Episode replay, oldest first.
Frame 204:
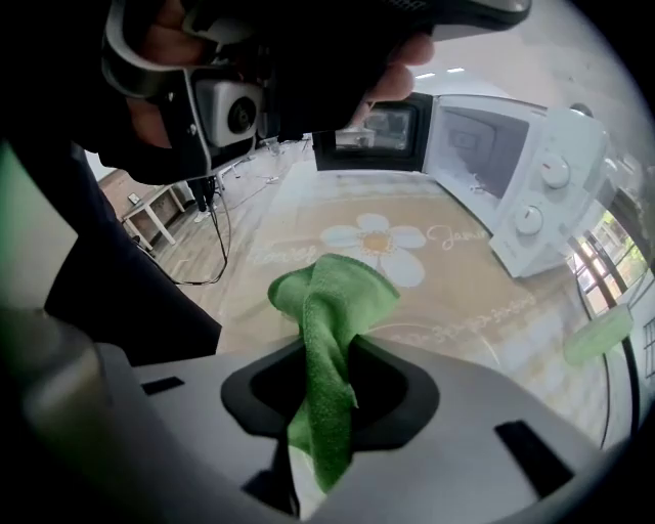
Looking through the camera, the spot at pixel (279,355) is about 71 millimeters away.
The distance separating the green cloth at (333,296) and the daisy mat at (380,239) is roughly 185 millimeters.
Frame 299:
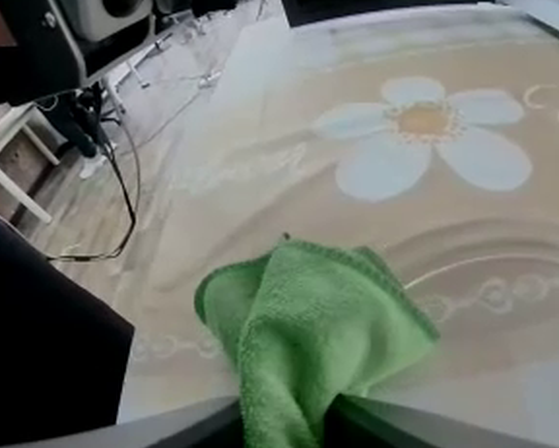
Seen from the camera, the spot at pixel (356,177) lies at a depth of 204 millimeters.
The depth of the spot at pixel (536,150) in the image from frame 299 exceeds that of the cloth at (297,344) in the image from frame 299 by 73 millimeters.
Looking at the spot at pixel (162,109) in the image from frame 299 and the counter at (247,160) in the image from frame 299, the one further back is the spot at pixel (162,109) in the image from frame 299.
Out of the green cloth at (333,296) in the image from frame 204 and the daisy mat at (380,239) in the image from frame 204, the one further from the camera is the daisy mat.
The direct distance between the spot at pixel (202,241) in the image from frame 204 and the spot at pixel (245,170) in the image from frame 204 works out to 3008 millimeters.
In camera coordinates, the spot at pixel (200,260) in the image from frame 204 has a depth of 1468 millimeters.
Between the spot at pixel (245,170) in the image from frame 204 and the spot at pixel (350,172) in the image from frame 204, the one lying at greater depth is the spot at pixel (245,170) in the image from frame 204.
